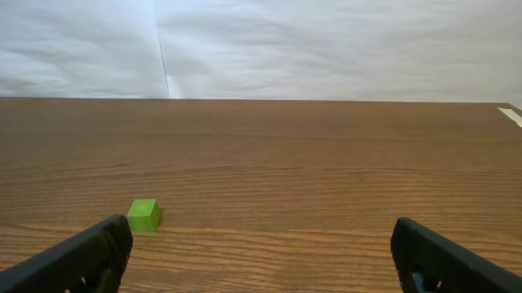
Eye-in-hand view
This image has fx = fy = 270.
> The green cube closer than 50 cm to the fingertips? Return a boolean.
true
